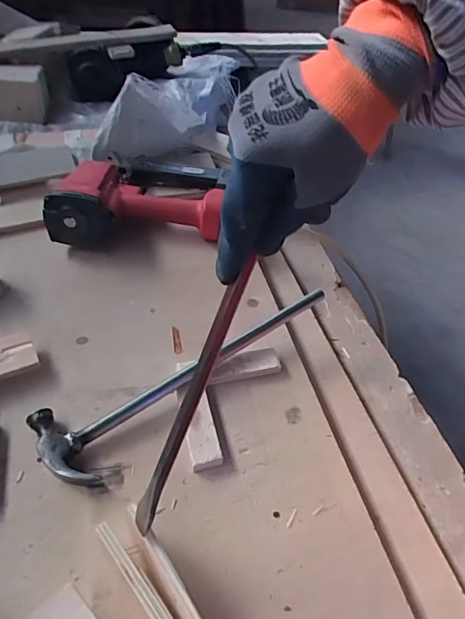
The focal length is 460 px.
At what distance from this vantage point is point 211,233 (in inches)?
26.61

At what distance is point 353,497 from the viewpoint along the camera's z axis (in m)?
0.453

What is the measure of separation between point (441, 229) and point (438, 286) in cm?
35.5

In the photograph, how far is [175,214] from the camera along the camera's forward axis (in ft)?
2.266

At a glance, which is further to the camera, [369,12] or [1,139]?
[1,139]

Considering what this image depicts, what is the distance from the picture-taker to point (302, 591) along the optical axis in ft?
1.291

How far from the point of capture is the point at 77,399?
0.507 metres

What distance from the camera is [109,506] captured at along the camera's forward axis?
1.408 ft

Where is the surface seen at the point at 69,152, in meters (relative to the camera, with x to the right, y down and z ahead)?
(-0.278, -0.268, 0.788)

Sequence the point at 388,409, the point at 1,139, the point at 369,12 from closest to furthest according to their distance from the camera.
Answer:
the point at 369,12
the point at 388,409
the point at 1,139

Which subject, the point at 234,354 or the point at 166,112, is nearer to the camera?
the point at 234,354

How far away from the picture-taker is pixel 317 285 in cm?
71.8

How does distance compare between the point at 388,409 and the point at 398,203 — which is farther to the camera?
the point at 398,203

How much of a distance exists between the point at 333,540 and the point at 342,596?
45mm

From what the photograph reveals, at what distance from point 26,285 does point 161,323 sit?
7.65 inches

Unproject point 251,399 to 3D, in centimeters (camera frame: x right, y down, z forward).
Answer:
(2.1, 10.1, 51.9)

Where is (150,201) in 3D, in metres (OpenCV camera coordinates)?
(-0.121, -0.159, 0.679)

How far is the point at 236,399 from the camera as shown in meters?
0.516

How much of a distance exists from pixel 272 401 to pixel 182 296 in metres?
0.192

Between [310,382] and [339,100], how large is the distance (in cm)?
37.5

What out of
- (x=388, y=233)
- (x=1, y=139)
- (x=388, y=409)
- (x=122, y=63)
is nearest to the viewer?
(x=388, y=409)

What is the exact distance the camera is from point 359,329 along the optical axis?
66.8 centimetres

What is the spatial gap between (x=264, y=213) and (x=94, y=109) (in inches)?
34.79
